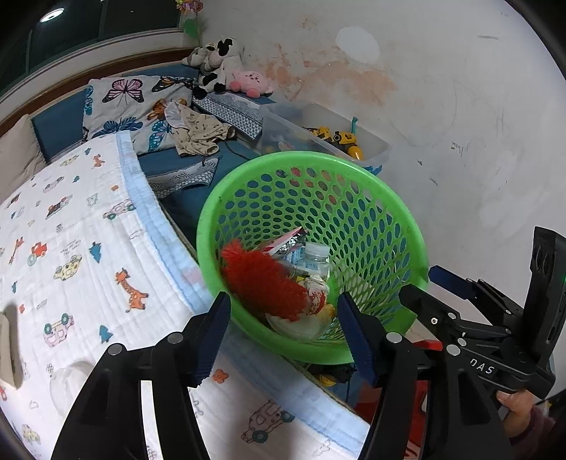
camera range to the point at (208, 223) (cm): 21
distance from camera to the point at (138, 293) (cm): 17
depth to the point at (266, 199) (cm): 32
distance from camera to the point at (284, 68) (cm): 80
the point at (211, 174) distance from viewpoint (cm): 72
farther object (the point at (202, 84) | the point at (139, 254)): point at (202, 84)
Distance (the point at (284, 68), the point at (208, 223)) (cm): 100
